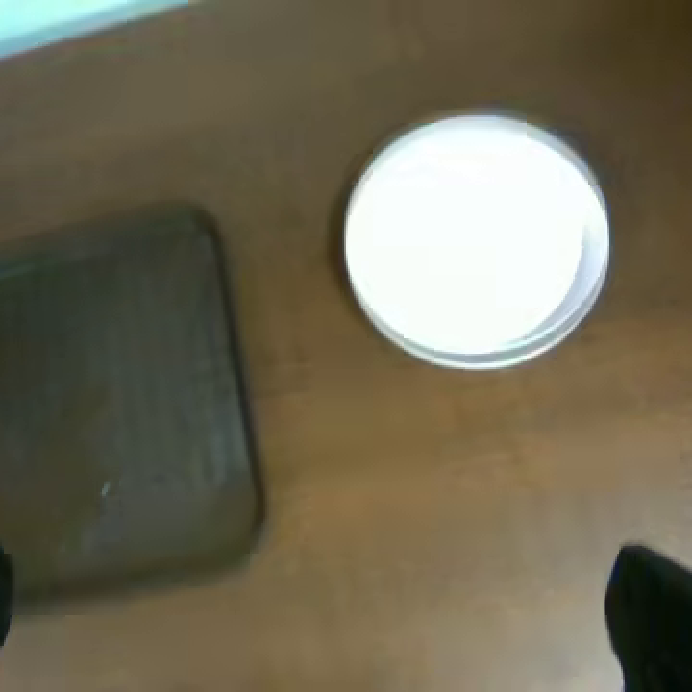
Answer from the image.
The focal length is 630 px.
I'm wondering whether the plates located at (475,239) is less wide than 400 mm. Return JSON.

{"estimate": true}

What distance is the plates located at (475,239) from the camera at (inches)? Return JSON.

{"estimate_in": 18.8}

